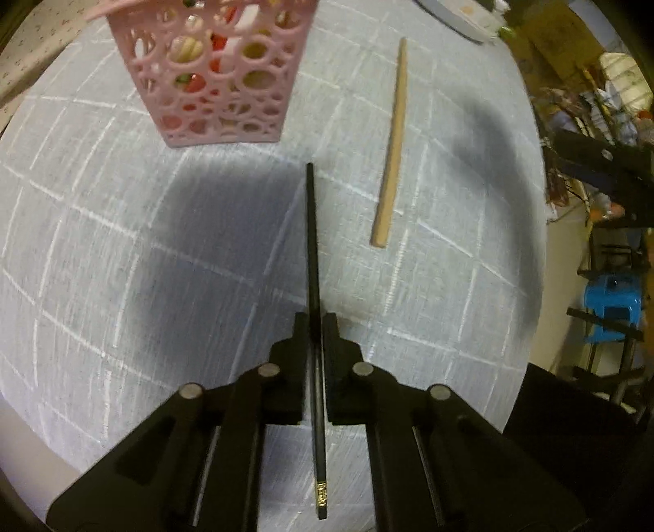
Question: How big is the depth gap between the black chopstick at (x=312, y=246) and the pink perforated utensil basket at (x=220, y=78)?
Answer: Around 55 millimeters, I think.

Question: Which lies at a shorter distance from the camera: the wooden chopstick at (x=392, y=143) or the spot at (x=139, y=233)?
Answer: The spot at (x=139, y=233) is nearer the lens.

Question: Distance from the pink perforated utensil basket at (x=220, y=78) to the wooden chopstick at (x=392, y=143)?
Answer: My estimate is 120 millimeters.

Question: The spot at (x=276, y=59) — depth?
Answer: Looks like 70 millimeters.

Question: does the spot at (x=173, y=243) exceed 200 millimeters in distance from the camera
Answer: no

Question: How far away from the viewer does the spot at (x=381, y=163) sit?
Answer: It's roughly 151 millimeters from the lens.

